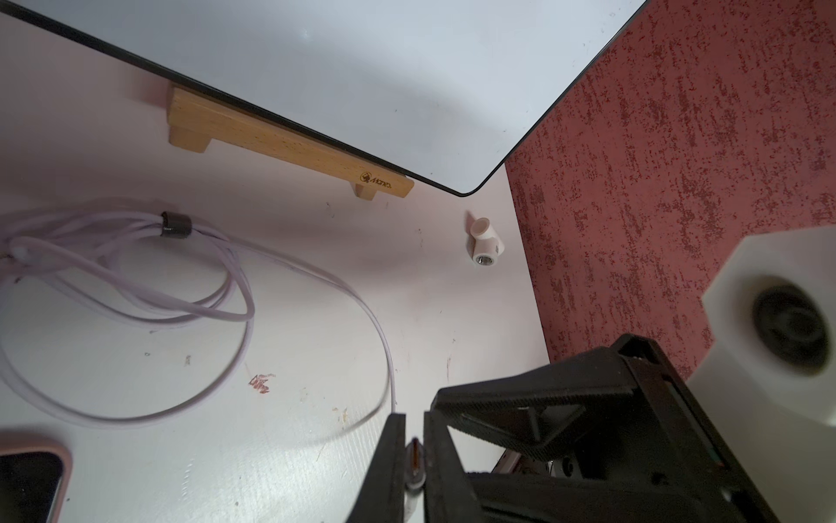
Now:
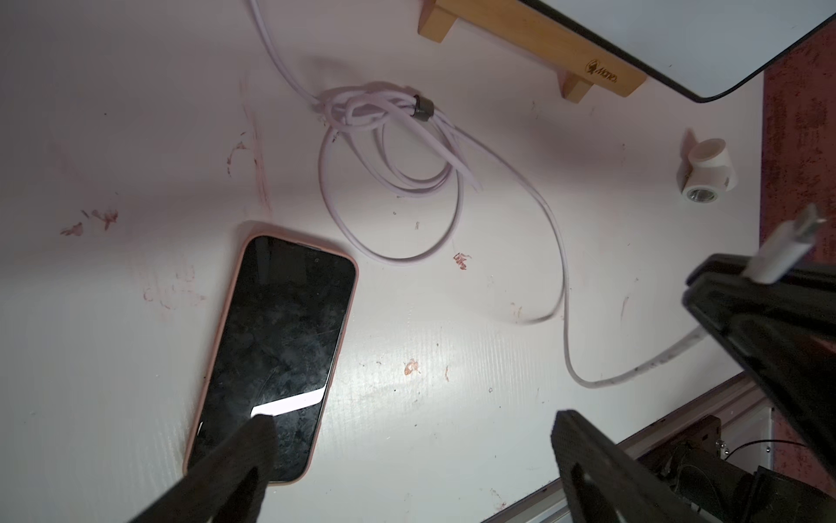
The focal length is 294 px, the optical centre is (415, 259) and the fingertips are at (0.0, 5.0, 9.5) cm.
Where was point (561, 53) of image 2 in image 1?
[333, 167]
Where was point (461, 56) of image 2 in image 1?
[234, 166]
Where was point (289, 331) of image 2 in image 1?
out of view
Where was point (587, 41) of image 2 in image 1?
[353, 157]
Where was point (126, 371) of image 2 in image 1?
out of view
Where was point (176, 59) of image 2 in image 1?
out of view
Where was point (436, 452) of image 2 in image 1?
out of view
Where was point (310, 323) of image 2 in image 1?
out of view
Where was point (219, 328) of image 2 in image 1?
out of view
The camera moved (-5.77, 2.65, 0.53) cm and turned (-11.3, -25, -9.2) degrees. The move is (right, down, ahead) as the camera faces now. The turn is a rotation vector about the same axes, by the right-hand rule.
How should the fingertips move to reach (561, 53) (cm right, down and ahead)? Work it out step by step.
Same point in image 1: (333, 167)
Lens distortion: small
Corrected for the turn = (333, 167) rotated by (11.3, 25, 9.2) degrees = (484, 97)
Shift in x = 484 - 561 = -77 px
Pixels from centre = 484 - 415 = 69 px
Depth = (focal length * move right - pixels from centre * move ahead) / shift = (294 * (-5.77) - 69 * 0.53) / (-77) = (-1696.38 - 36.57) / (-77) = -1732.95 / (-77) = 22.5 cm
Right of the camera: about 11.2 cm
Down from the camera: about -14.8 cm
From the fingertips = (right, down, depth) - fingertips = (11.2, -14.8, 22.5) - (0.0, 5.0, 9.5) = (11.2, -19.8, 13.0) cm
Between the fingers? no
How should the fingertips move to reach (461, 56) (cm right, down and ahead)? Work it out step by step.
Same point in image 1: (234, 166)
Lens distortion: small
Corrected for the turn = (234, 166) rotated by (11.3, 25, 9.2) degrees = (392, 98)
Shift in x = 392 - 461 = -69 px
Pixels from centre = 392 - 415 = -23 px
Depth = (focal length * move right - pixels from centre * move ahead) / shift = (294 * (-5.77) - (-23) * 0.53) / (-69) = (-1696.38 - (-12.19)) / (-69) = -1684.19 / (-69) = 24.4 cm
Right of the camera: about 3.9 cm
Down from the camera: about -15.8 cm
From the fingertips = (right, down, depth) - fingertips = (3.9, -15.8, 24.4) - (0.0, 5.0, 9.5) = (3.9, -20.8, 14.9) cm
Between the fingers? no
